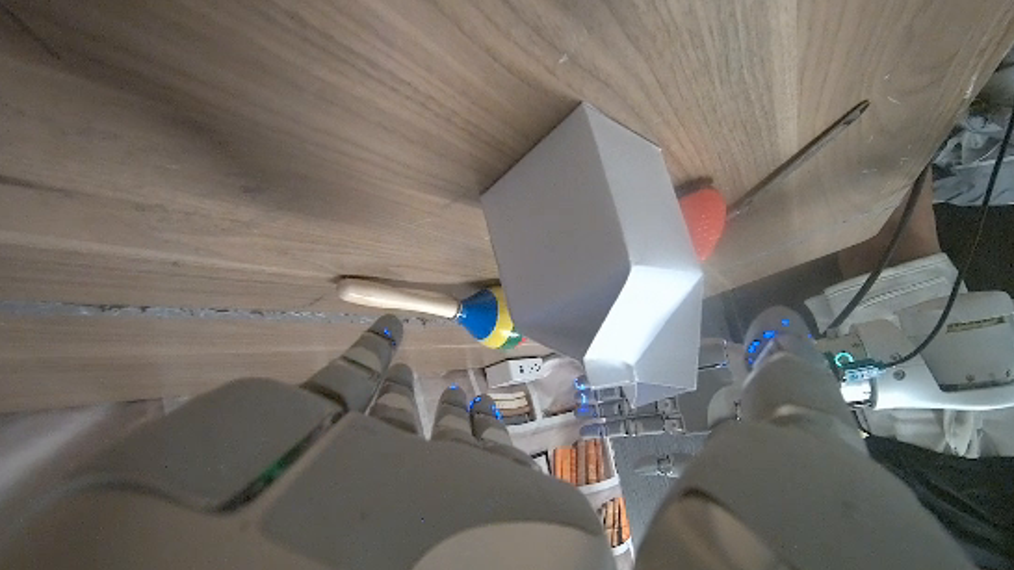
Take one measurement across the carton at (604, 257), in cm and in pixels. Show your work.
True size ~ 9.9 cm
Endpoints: (505, 291), (687, 230)
Size in pixels = sqrt((687 - 505)**2 + (291 - 230)**2) = 192 px
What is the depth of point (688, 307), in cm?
22.6
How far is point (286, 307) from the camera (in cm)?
31.8
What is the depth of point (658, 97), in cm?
19.8
